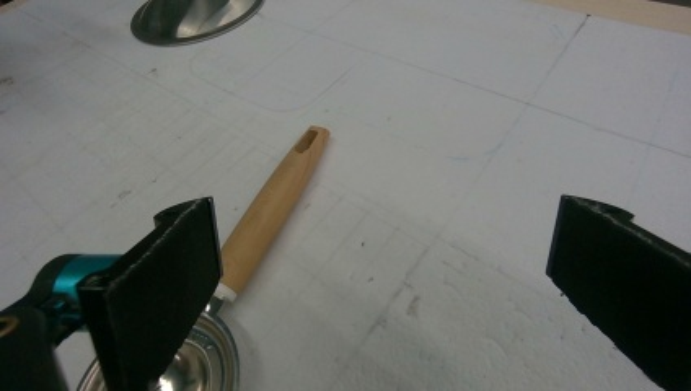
In the real world, how wide is the handle at (272, 202)? Answer in a sentence.
Answer: The real width of the handle at (272, 202) is roughly 0.021 m.
